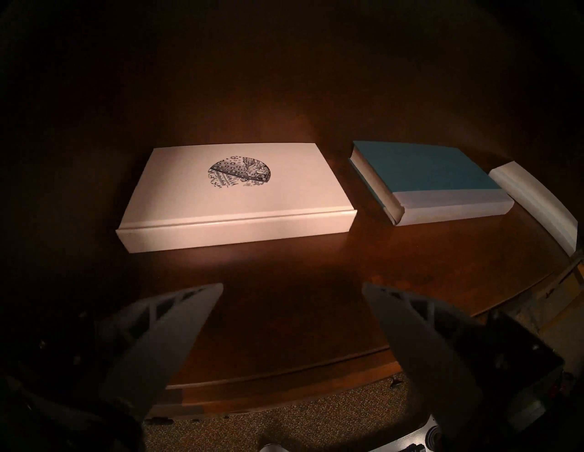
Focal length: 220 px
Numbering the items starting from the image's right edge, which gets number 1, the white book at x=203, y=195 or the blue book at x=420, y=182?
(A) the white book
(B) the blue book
B

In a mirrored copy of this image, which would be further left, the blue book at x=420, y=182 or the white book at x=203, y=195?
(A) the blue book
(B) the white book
A

